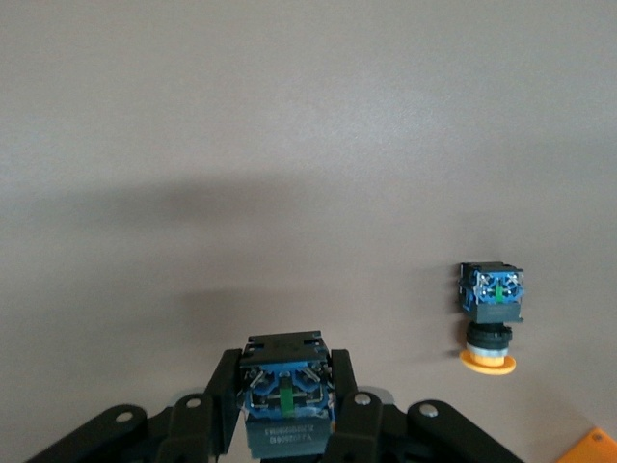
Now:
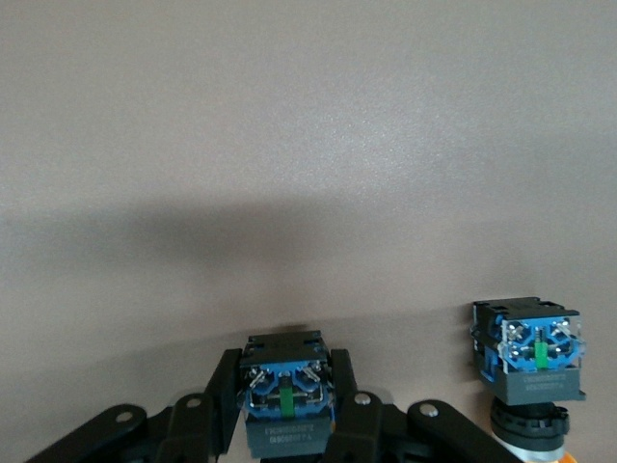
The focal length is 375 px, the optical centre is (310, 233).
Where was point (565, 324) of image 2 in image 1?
[514, 277]
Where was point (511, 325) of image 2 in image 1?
[482, 275]
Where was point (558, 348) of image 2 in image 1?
[509, 291]
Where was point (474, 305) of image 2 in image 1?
[461, 265]
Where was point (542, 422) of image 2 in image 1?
[496, 333]
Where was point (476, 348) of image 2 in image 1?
[461, 292]
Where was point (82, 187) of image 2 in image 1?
[221, 178]
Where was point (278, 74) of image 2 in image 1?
[349, 113]
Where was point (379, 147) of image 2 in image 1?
[409, 162]
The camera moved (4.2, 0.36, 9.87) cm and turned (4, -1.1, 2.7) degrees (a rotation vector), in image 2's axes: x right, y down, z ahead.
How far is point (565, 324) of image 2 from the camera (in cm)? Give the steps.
Match in image 1: (514, 277)
Lens distortion: small
With the camera's turn undone = (514, 277) rotated by (-4, 1.1, -2.7) degrees = (528, 294)
Parallax in x = 528 - 565 = -37 px
Pixels from centre = 528 - 310 = 218 px
Depth = (focal length × move right - pixels from centre × move ahead) / parallax = (375 × 4.2 - 218 × 9.87) / (-37) = (1575 - 2151.66) / (-37) = -576.66 / (-37) = 15.6 cm
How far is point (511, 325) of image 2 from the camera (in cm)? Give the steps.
Match in image 1: (482, 275)
Lens distortion: small
With the camera's turn undone = (482, 275) rotated by (-4, 1.1, -2.7) degrees = (495, 294)
Parallax in y = 294 - 325 = -31 px
Pixels from centre = 294 - 233 = 61 px
Depth = (focal length × move down - pixels from centre × move ahead) / parallax = (375 × 0.36 - 61 × 9.87) / (-31) = (135 - 602.07) / (-31) = -467.07 / (-31) = 15.1 cm
